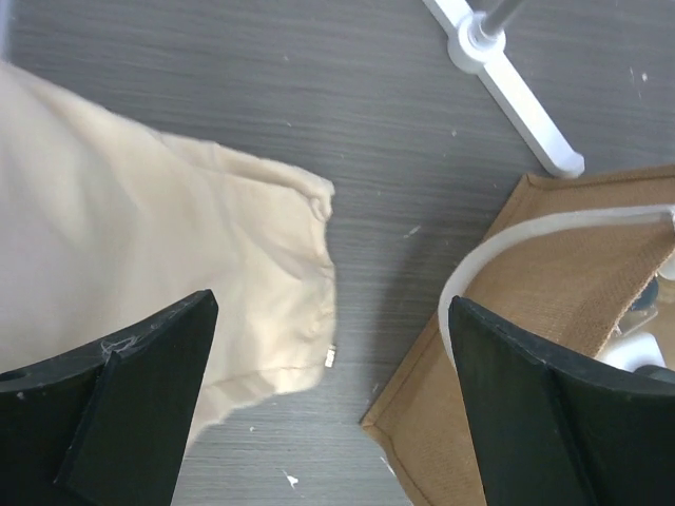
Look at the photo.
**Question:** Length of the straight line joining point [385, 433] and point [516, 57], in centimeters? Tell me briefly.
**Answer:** The actual distance between point [385, 433] and point [516, 57] is close to 44.7 cm.

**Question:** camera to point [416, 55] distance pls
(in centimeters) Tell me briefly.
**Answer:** Point [416, 55] appears at a camera distance of 46.1 cm.

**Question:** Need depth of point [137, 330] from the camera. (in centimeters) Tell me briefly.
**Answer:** Point [137, 330] appears at a camera distance of 10.4 cm.

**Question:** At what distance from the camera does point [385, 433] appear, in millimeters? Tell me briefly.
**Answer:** Seen from the camera, point [385, 433] lies at a depth of 423 mm.

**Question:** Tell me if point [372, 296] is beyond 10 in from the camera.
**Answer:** yes

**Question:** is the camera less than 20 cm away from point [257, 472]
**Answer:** no

